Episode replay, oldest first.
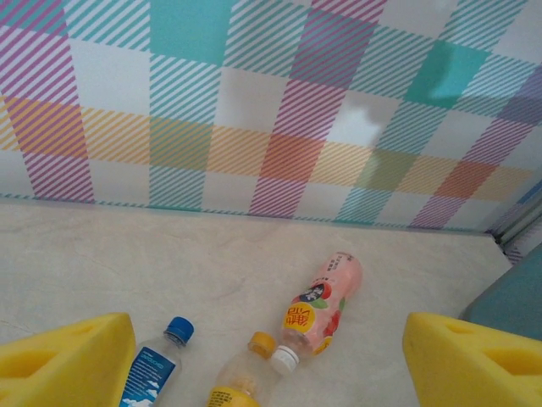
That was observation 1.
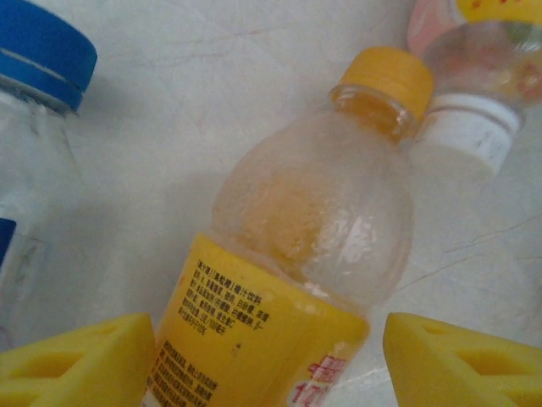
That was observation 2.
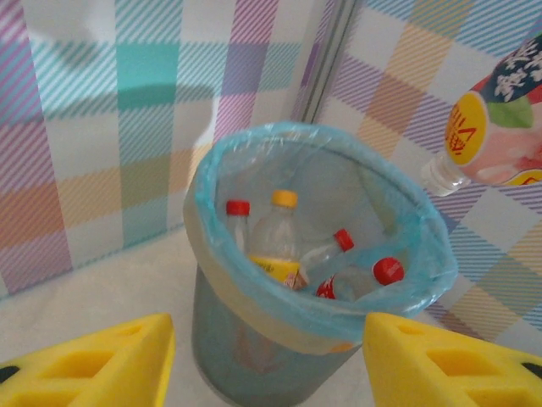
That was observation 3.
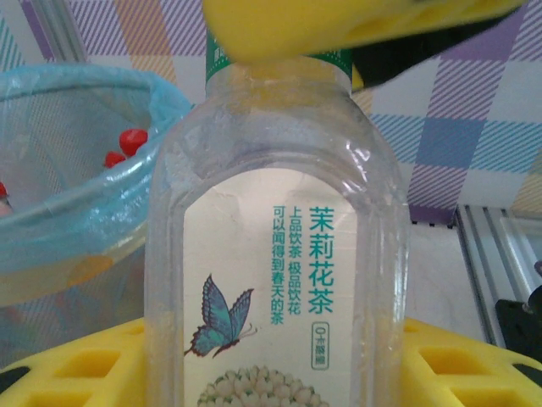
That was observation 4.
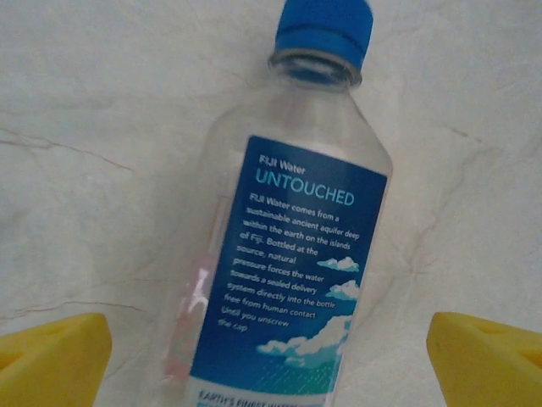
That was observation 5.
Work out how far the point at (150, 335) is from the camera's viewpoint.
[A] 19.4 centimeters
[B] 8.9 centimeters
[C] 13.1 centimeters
[C] 13.1 centimeters
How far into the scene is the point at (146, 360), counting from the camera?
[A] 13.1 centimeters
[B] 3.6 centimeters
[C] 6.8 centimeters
[A] 13.1 centimeters
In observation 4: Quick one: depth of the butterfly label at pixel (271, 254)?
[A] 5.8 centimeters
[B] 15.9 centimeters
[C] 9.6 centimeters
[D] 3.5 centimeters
[A] 5.8 centimeters
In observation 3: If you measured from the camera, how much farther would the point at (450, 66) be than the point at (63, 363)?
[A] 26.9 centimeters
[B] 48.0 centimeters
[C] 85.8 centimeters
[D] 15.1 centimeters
[B] 48.0 centimeters
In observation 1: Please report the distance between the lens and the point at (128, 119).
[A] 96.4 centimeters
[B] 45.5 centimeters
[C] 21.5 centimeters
[B] 45.5 centimeters
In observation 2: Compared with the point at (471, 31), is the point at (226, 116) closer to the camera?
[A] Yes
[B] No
[B] No
